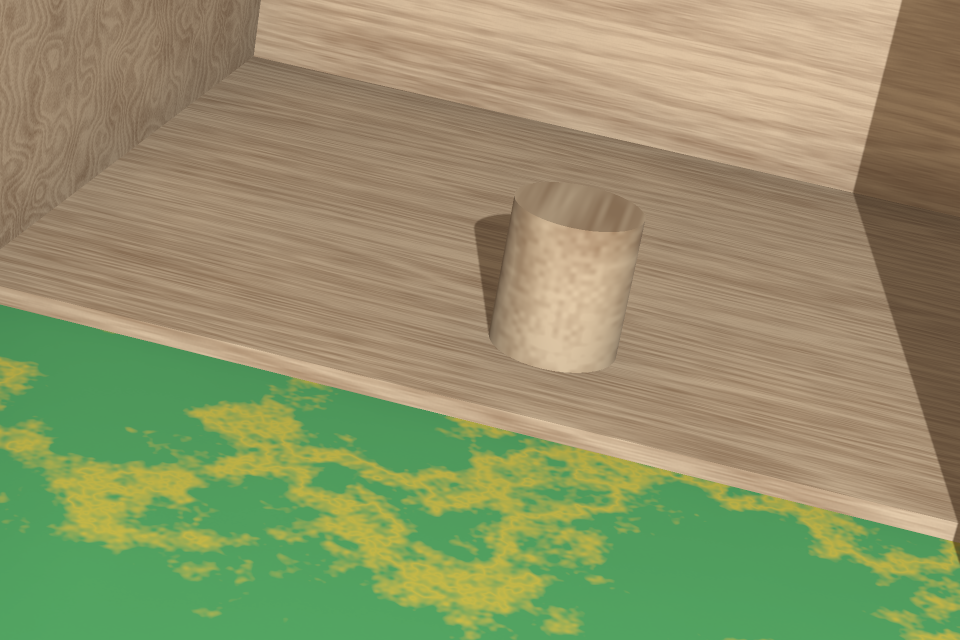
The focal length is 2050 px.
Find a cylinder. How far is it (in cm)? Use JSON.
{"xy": [566, 276], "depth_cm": 62.5}
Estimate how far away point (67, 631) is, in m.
0.47
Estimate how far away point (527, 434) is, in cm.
60.6
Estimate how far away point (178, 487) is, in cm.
54.2
